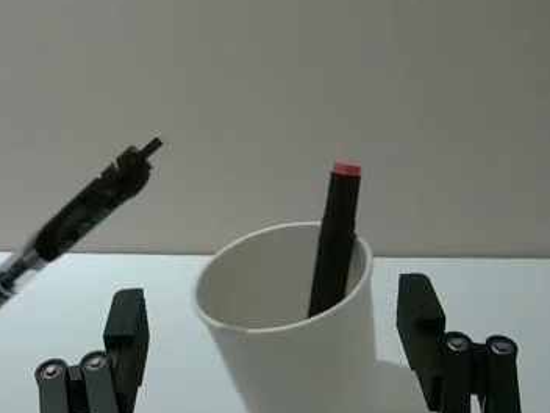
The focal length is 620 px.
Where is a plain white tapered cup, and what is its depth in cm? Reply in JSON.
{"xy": [300, 371], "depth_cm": 27.1}
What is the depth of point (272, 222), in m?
0.518
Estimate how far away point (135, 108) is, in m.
0.520
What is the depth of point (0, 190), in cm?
62.7
